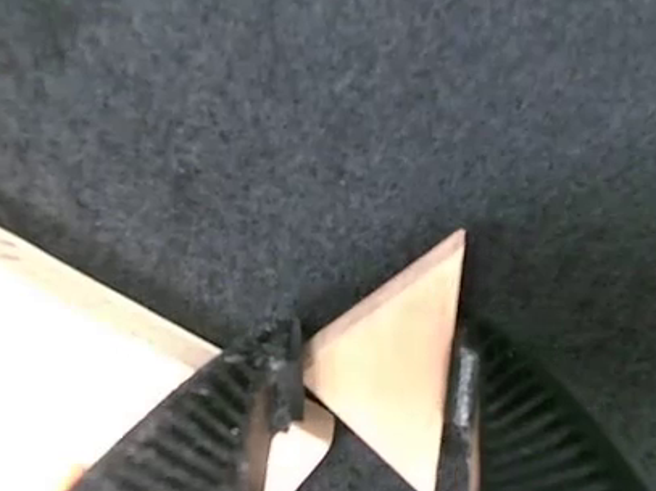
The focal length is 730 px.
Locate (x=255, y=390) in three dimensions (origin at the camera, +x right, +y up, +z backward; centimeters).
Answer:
(-1.1, -2.1, -10.9)

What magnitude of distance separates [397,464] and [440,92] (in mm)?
67

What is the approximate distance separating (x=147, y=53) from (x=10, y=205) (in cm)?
3.5

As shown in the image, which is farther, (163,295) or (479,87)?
(163,295)

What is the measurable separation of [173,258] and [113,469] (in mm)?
39

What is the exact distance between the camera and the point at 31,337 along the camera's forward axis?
0.128 m

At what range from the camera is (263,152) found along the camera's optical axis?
11.3 centimetres

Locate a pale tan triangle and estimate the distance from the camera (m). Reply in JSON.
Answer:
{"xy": [394, 361], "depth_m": 0.121}

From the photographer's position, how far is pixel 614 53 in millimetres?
102

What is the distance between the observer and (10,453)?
14.1 centimetres

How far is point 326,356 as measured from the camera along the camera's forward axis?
12.2 centimetres

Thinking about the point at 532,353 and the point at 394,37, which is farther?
the point at 532,353

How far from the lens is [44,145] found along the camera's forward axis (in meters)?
0.116

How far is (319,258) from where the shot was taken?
12.1cm

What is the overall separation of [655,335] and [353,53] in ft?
0.225

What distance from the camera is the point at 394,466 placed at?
0.131 metres

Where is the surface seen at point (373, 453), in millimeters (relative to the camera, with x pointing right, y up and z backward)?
(8, -39, -137)
